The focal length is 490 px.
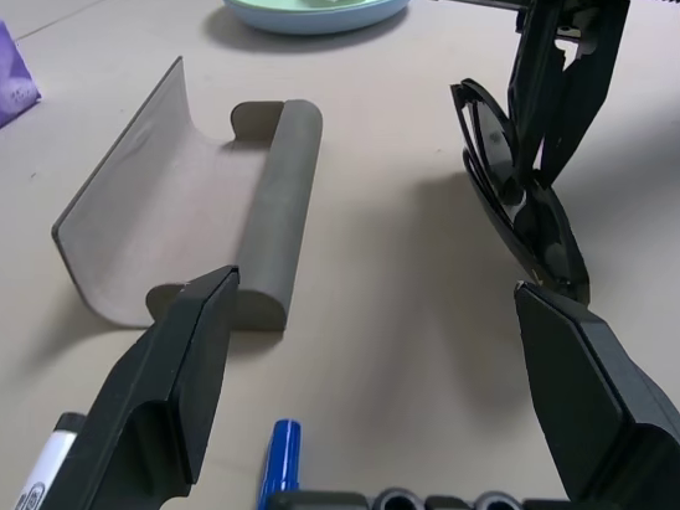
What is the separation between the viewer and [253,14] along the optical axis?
0.432 m

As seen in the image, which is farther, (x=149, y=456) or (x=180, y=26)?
(x=180, y=26)

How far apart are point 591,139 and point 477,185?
10.9cm

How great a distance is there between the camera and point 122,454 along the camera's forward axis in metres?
0.070

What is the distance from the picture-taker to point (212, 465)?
169 millimetres

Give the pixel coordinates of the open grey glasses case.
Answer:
[205, 202]

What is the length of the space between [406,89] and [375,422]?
0.856 ft

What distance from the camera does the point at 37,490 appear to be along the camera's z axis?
15.2 centimetres

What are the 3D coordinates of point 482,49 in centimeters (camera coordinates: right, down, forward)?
(11.6, -16.9, 40.5)

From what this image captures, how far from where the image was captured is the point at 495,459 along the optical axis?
165mm

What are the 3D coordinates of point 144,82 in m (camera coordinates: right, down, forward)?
(-0.159, -0.140, 0.398)

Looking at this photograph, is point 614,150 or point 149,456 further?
point 614,150

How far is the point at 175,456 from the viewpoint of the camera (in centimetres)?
8.3

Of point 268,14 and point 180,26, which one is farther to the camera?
point 180,26

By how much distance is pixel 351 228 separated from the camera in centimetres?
25.5

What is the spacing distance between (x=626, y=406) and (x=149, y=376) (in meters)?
0.078

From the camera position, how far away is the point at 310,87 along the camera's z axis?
373 millimetres

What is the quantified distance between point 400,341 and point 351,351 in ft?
0.068
